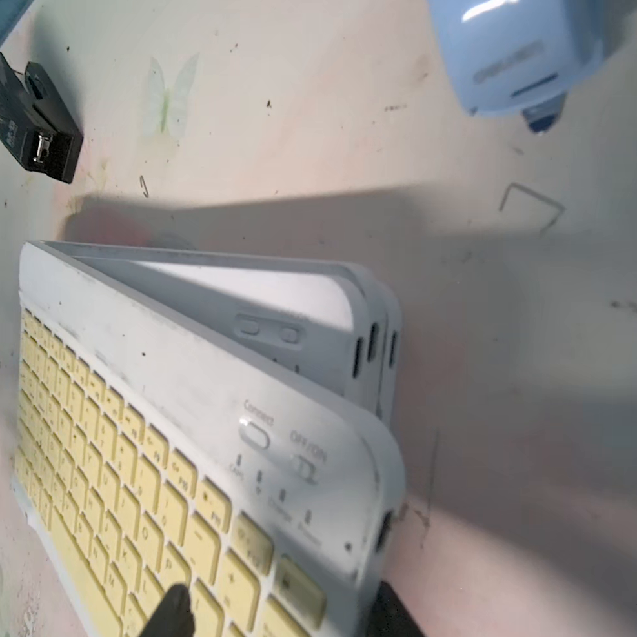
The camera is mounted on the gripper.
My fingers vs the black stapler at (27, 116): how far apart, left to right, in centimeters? left: 14.0 cm
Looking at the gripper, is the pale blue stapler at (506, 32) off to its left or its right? right
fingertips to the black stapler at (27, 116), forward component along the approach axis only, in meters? 0.216 m
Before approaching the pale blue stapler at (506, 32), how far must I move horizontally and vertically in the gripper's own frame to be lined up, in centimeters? right: 4.0 cm; up: 10.0 cm
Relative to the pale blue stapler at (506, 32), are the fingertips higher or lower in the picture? lower
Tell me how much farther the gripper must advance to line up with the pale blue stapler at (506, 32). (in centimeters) 2.7 cm
